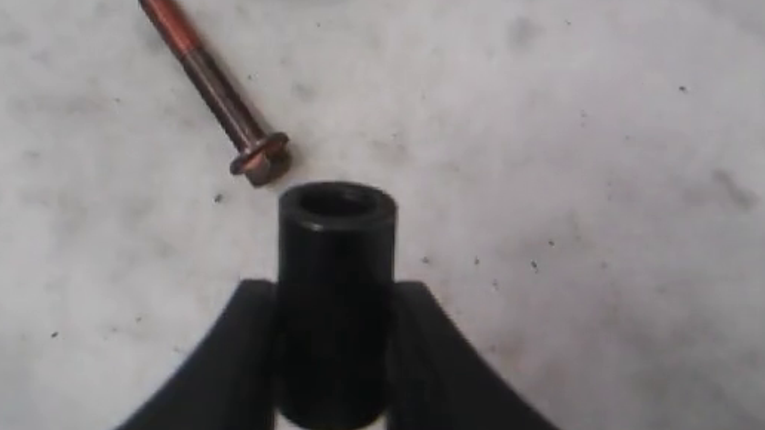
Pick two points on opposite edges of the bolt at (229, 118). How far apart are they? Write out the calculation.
True size ≈ 5.8 cm
Endpoints: (158, 33), (278, 177)
Size in the image = √((278 - 158)² + (177 - 33)²) = 187 px
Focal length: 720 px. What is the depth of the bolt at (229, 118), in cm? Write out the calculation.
Depth = focal length · true size / size in the image = 720 · 5.8 / 187 = 22.3 cm
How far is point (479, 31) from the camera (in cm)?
21.9
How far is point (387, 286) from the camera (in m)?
0.11
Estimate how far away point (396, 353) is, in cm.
10.4
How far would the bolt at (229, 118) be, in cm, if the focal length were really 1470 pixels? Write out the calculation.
Depth = focal length · true size / size in the image = 1470 · 5.8 / 187 = 45.6 cm
